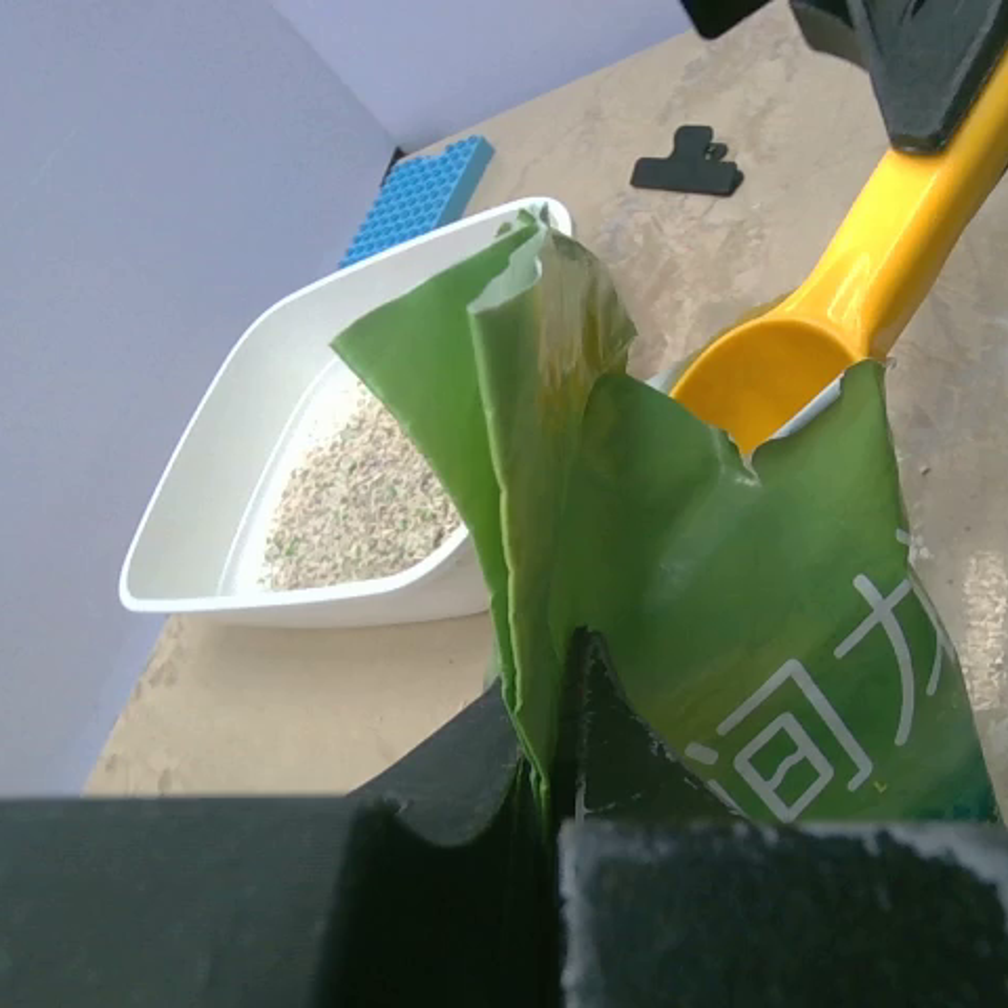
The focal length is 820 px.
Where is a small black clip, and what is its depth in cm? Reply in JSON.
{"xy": [696, 169], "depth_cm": 55.7}
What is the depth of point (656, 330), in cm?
50.8
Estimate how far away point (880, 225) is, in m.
0.187
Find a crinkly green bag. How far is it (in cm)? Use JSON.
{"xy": [761, 610], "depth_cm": 17.1}
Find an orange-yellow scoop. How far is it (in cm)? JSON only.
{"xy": [775, 362], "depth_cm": 20.2}
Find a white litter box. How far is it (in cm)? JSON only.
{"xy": [196, 547], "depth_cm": 60.7}
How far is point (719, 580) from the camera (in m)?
0.166
